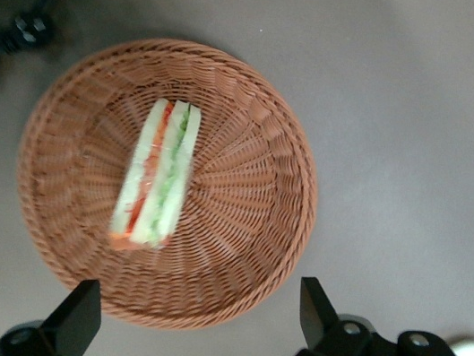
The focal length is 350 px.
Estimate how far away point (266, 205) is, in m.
0.382
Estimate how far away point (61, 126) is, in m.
0.341
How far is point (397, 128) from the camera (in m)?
0.377
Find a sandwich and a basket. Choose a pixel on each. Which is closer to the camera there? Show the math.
Sandwich: pixel (152, 192), depth ≈ 28.8 cm
Basket: pixel (240, 238), depth ≈ 38.5 cm
Depths: 28.8 < 38.5
Closer to the camera: sandwich
